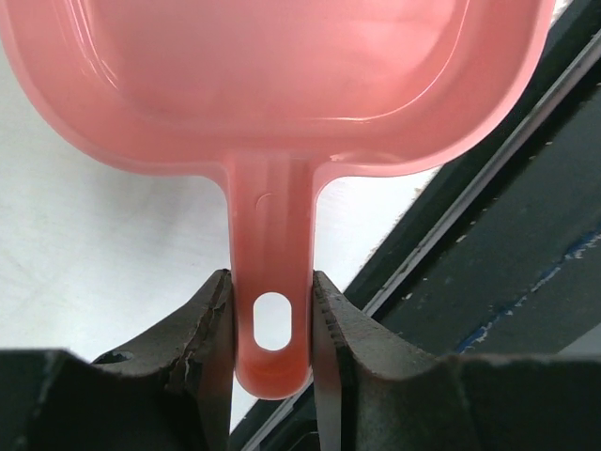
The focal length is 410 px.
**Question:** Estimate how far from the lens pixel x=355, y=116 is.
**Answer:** Around 144 mm

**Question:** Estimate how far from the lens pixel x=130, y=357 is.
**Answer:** Around 69 mm

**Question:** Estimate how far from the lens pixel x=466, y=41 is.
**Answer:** Around 132 mm

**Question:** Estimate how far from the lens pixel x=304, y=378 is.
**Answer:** Around 138 mm

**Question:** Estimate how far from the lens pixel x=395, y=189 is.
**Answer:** Around 181 mm

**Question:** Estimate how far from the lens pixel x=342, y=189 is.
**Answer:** Around 178 mm

